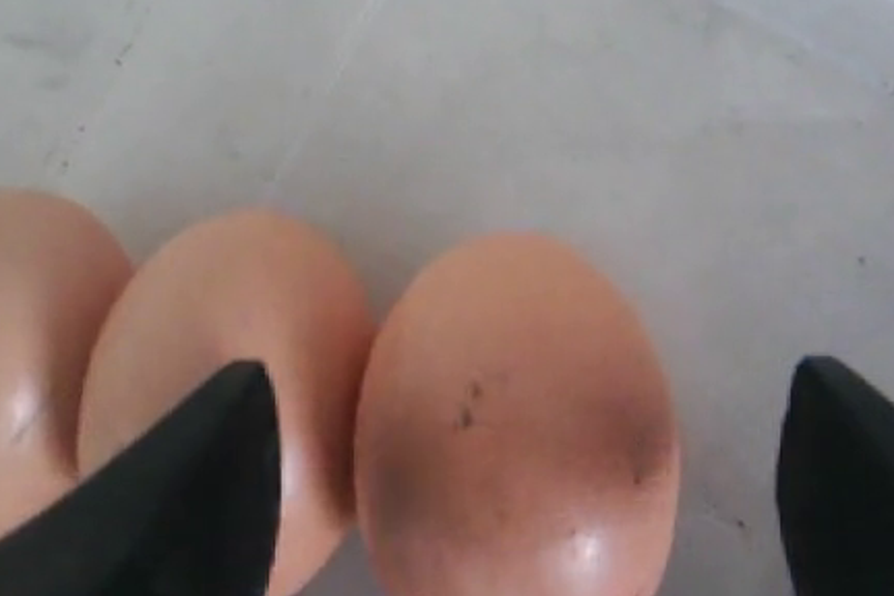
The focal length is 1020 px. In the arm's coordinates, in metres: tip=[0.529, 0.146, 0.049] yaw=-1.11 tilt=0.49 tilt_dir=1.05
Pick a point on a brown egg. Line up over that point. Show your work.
Brown egg: at (518, 452)
Spot straight below the gripper: (526, 431)
Error right in the picture ≈ 0.000 m
Error up in the picture ≈ -0.001 m
Picture right, in the arm's axes = (cos(yaw), sin(yaw)) = (cos(-1.11), sin(-1.11)) = (0.445, -0.896)
Picture up, in the arm's axes = (-sin(yaw), cos(yaw)) = (0.896, 0.445)
Move = error right · picture right + error up · picture up = 0.000 · (0.445, -0.896) + (-0.001) · (0.896, 0.445) = (-0.001, 0.000) m
Target = tip + move = (0.529, 0.146) + (-0.001, 0.000) = (0.528, 0.146) m
Length of the move = √((-0.001)² + 0.000²) = 0.001 m
Lined up before moving (within 0.02 m)? 0.001 < 0.02, so yes
